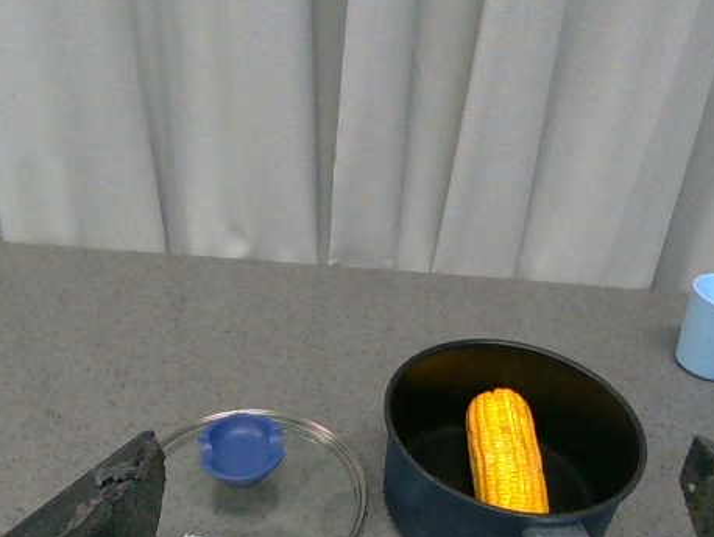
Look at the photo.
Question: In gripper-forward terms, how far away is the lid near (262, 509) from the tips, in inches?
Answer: 9.3

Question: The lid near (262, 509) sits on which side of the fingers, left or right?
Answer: left

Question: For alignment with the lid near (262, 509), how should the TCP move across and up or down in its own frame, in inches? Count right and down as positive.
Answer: -3.1, 9.8

